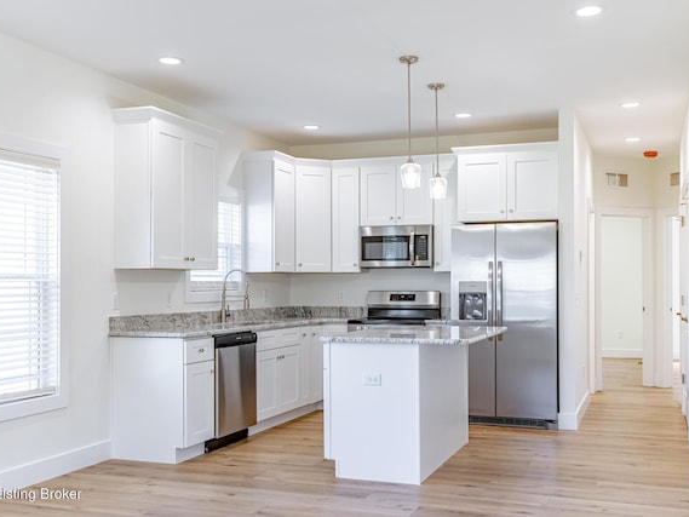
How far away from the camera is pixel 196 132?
19.4 ft

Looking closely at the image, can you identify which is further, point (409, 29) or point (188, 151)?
point (188, 151)

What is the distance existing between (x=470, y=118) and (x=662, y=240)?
3.69m

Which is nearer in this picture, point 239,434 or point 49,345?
point 49,345

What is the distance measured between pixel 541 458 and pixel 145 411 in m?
2.80

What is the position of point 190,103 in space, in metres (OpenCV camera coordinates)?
(-1.26, -1.27, 6.29)

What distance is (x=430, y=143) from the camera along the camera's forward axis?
790cm

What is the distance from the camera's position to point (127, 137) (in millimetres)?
5427

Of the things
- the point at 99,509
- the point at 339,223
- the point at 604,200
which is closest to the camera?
the point at 99,509

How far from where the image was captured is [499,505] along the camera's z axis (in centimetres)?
427

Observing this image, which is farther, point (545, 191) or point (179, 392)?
point (545, 191)

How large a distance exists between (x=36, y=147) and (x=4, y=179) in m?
0.32

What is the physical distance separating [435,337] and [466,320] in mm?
2250

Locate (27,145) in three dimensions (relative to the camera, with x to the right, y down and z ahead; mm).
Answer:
(-1929, -685, 4643)

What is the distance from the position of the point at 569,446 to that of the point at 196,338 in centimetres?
294

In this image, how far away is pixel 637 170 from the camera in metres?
9.43

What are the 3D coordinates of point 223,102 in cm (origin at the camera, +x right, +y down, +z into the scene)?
(-99, -128, 626)

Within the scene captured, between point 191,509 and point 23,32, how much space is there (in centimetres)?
291

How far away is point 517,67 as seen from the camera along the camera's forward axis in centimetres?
532

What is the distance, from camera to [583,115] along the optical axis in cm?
686

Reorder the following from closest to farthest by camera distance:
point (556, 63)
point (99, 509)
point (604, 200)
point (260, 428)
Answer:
point (99, 509)
point (556, 63)
point (260, 428)
point (604, 200)

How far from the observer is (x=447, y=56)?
5058mm

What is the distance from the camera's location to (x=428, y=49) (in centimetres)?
489
